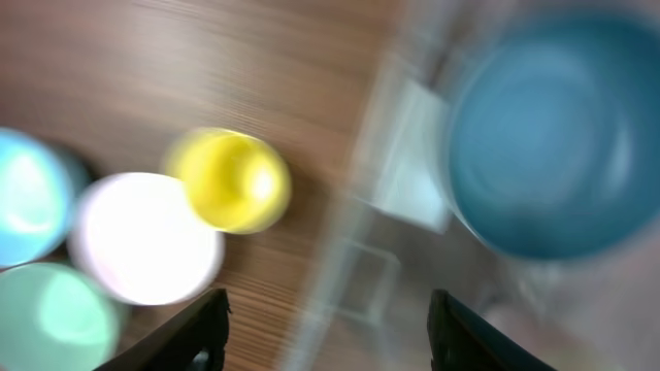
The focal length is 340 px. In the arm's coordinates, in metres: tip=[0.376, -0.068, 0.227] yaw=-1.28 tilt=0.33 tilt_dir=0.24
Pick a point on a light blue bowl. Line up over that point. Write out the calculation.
Light blue bowl: at (37, 187)
Going straight down, the gripper lands at: (325, 190)
Gap right in the picture ≈ -0.283 m
Gap up in the picture ≈ 0.000 m
Picture right, in the arm's axes = (cos(yaw), sin(yaw)) = (cos(-1.28), sin(-1.28)) = (0.287, -0.958)
Picture up, in the arm's axes = (-sin(yaw), cos(yaw)) = (0.958, 0.287)
Move = gap right * picture right + gap up * picture up = -0.283 * (0.287, -0.958) + 0.000 * (0.958, 0.287) = (-0.081, 0.271) m
Goal = tip + move = (0.376, -0.068) + (-0.081, 0.271) = (0.295, 0.203) m
Length of the move = sqrt((-0.081)^2 + 0.271^2) = 0.283 m
Lined up already (within 0.02 m)? 0.283 >= 0.02, so no
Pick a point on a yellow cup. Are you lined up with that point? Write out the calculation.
Yellow cup: at (230, 169)
Going straight down, the gripper lands at: (325, 190)
Gap right in the picture ≈ -0.087 m
Gap up in the picture ≈ 0.022 m
Picture right, in the arm's axes = (cos(yaw), sin(yaw)) = (cos(-1.28), sin(-1.28)) = (0.287, -0.958)
Picture up, in the arm's axes = (-sin(yaw), cos(yaw)) = (0.958, 0.287)
Move = gap right * picture right + gap up * picture up = -0.087 * (0.287, -0.958) + 0.022 * (0.958, 0.287) = (-0.004, 0.090) m
Goal = tip + move = (0.376, -0.068) + (-0.004, 0.090) = (0.372, 0.022) m
Length of the move = sqrt((-0.004)^2 + 0.090^2) = 0.090 m
Lined up (within 0.02 m)? 0.090 >= 0.02, so no
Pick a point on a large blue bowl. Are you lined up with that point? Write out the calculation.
Large blue bowl: at (553, 153)
Going straight down, the gripper lands at: (325, 190)
Gap right in the picture ≈ 0.210 m
Gap up in the picture ≈ 0.042 m
Picture right, in the arm's axes = (cos(yaw), sin(yaw)) = (cos(-1.28), sin(-1.28)) = (0.287, -0.958)
Picture up, in the arm's axes = (-sin(yaw), cos(yaw)) = (0.958, 0.287)
Move = gap right * picture right + gap up * picture up = 0.210 * (0.287, -0.958) + 0.042 * (0.958, 0.287) = (0.101, -0.189) m
Goal = tip + move = (0.376, -0.068) + (0.101, -0.189) = (0.477, -0.257) m
Length of the move = sqrt(0.101^2 + (-0.189)^2) = 0.214 m
Lined up (within 0.02 m)? 0.214 >= 0.02, so no
